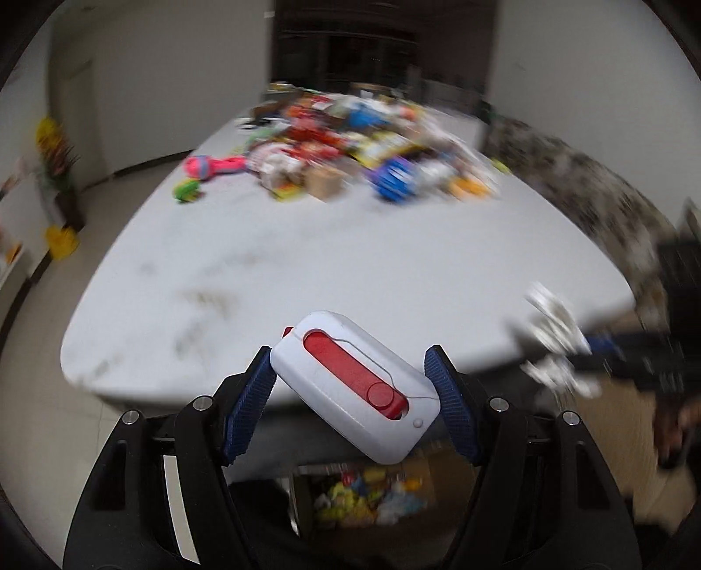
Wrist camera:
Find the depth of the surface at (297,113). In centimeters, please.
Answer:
38.8 cm
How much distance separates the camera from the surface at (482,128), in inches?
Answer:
20.8 in
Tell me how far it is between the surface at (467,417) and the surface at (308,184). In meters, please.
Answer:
0.344 m
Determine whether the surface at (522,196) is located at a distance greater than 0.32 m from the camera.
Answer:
yes
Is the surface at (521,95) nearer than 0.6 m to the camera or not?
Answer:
no
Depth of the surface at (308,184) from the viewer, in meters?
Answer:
0.348 m
